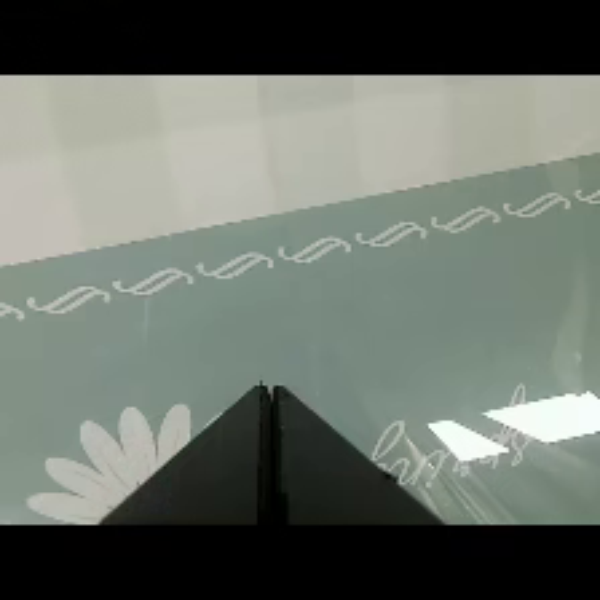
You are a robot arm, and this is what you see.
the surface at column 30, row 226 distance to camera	25 cm
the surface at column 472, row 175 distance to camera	29 cm
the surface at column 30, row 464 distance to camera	28 cm
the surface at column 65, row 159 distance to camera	25 cm
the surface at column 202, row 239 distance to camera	27 cm
